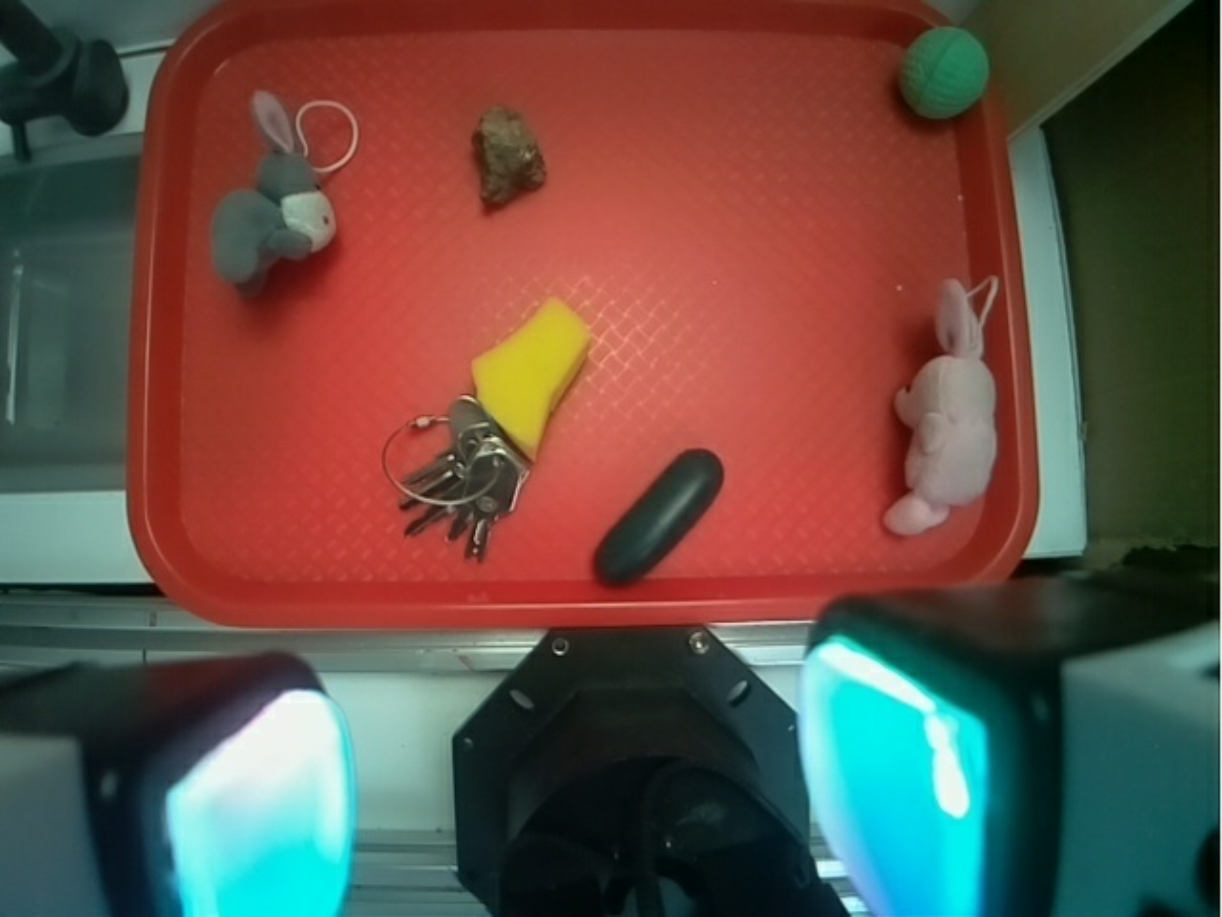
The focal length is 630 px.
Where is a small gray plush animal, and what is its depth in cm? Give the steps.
Position in the image: (270, 224)
Edge pixels: (215, 212), (311, 167)
Span in pixels = √((311 − 215)² + (212 − 167)²) = 106 px
True span ≈ 4.2 cm
Distance from the camera = focal length × true span ÷ span in pixels = 630 × 4.2 ÷ 106 = 25.0 cm
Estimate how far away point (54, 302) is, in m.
0.277
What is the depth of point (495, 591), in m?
0.268
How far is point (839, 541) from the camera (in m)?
0.278
